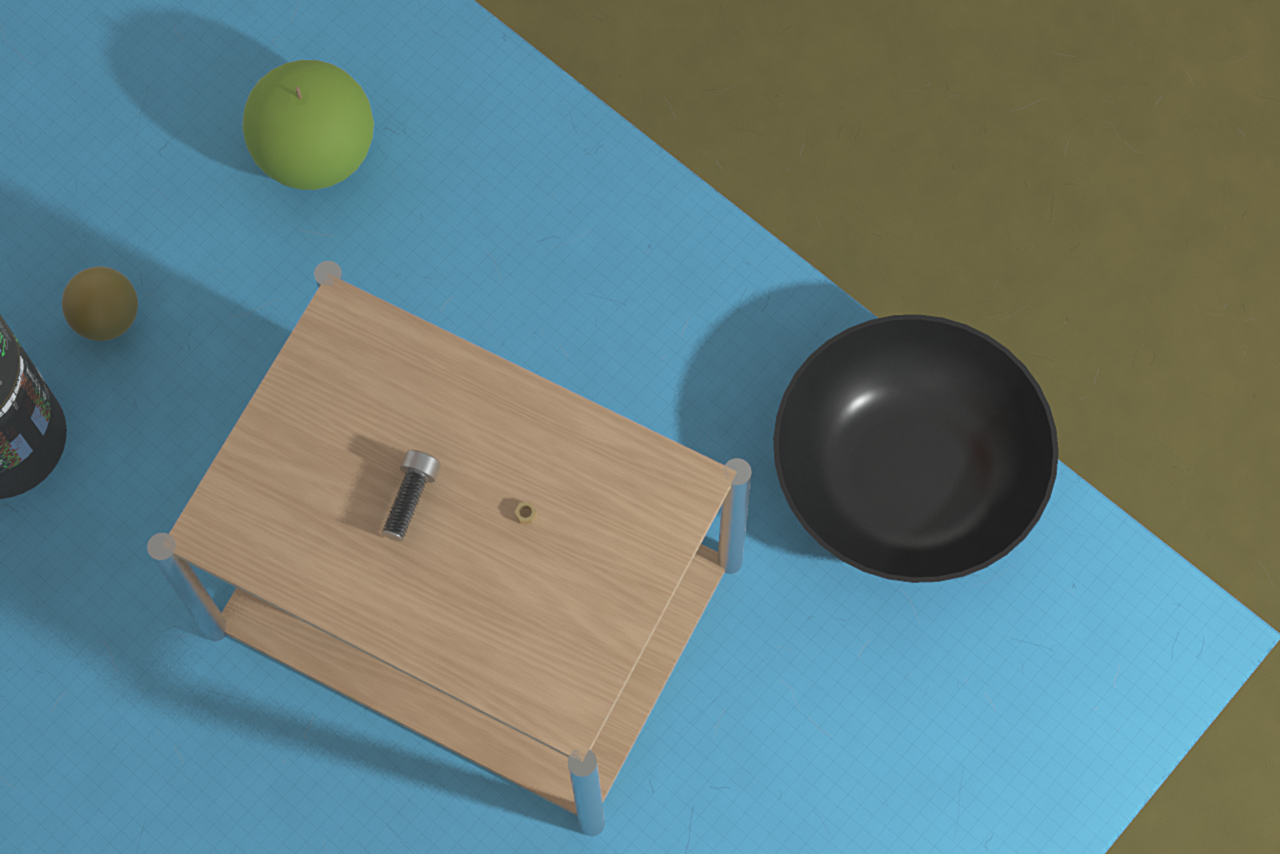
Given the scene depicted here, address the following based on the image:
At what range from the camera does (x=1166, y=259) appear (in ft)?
7.129

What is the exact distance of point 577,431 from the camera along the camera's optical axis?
124.1cm

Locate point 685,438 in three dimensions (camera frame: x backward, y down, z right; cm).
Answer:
(-140.5, 0.7, 2.6)

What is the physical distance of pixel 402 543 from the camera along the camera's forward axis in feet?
4.009

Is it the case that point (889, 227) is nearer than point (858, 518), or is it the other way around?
point (858, 518)

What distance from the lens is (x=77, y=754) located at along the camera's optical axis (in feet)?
4.418

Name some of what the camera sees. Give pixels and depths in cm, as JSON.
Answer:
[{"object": "bowl", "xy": [915, 448], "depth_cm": 139.7}, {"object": "ball", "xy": [99, 303], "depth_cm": 139.3}]

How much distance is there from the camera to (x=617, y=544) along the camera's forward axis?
1.221 meters

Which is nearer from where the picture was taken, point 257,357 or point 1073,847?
point 1073,847

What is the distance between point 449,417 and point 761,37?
3.567 feet

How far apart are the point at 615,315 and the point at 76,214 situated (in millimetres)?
326

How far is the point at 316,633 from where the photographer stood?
1362 millimetres

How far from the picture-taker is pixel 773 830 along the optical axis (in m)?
1.328

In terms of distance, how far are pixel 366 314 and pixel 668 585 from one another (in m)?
0.212

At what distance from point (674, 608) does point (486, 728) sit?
0.403 ft

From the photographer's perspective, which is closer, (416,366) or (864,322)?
(416,366)

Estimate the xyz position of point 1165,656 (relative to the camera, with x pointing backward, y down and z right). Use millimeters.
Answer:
(-1358, 126, 290)

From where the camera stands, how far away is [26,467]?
137.3 centimetres
